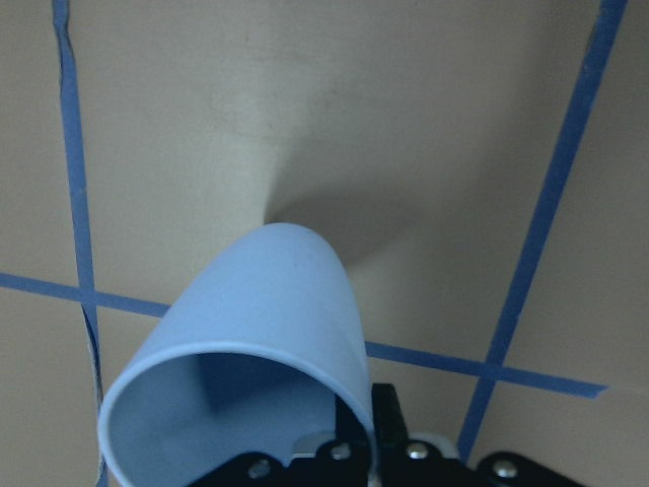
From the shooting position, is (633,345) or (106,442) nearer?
(106,442)

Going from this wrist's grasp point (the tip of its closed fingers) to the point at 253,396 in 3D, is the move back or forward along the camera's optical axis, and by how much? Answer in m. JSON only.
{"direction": "forward", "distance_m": 0.025}

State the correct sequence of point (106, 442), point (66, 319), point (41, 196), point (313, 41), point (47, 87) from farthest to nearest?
point (66, 319), point (41, 196), point (47, 87), point (313, 41), point (106, 442)

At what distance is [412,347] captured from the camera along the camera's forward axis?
26.5cm

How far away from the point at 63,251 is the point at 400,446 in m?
0.234

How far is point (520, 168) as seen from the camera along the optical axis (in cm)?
21.9

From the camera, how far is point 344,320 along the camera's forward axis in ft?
0.497

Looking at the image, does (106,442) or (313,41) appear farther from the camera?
(313,41)

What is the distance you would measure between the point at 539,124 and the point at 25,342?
0.325 meters

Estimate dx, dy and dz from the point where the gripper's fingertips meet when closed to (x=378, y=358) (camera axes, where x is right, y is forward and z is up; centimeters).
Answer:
(1.7, 11.0, -0.8)

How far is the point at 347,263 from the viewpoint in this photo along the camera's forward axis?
25.0cm

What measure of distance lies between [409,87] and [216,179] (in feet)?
0.344

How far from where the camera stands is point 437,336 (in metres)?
0.260

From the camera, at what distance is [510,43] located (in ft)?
0.654

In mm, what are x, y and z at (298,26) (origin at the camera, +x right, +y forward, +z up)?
(-13, 208, 97)

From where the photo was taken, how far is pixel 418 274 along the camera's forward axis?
9.72 inches

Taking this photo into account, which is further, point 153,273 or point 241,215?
point 153,273

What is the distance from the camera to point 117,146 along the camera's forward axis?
24.2 centimetres

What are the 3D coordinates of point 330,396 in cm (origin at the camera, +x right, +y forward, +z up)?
(0.1, 18.0, -5.8)

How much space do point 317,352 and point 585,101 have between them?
16.7 centimetres

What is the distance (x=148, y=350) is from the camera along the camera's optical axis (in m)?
0.122

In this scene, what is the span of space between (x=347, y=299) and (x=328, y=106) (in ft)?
0.323

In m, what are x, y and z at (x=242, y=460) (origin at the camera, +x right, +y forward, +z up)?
(-0.019, 0.107, -0.049)

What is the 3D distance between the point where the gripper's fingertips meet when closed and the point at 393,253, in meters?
0.102

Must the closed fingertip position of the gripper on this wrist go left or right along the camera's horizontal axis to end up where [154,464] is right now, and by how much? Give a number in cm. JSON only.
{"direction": "left", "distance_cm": 6.5}

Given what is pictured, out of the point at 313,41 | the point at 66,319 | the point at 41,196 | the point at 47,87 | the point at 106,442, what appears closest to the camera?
the point at 106,442

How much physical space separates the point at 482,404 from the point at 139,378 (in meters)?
0.203
